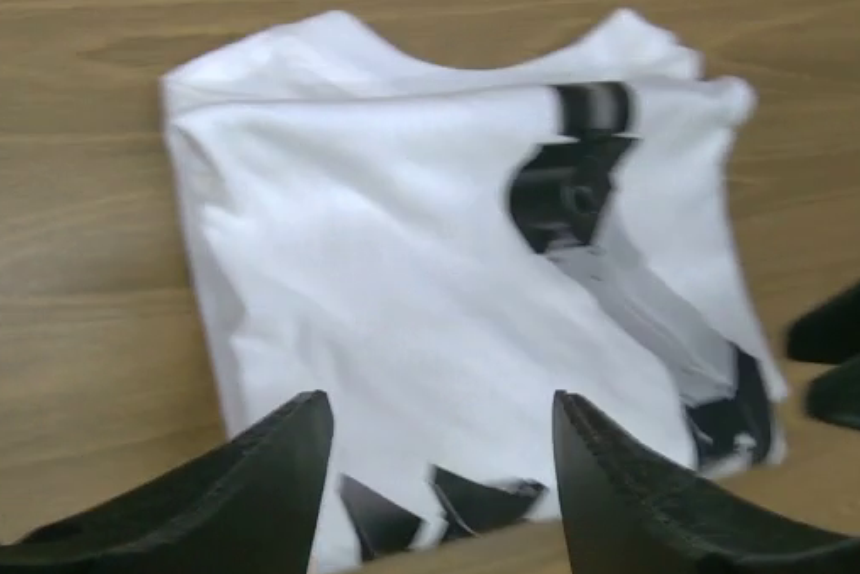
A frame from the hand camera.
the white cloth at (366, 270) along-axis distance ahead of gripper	4 inches
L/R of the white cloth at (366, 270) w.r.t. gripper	left
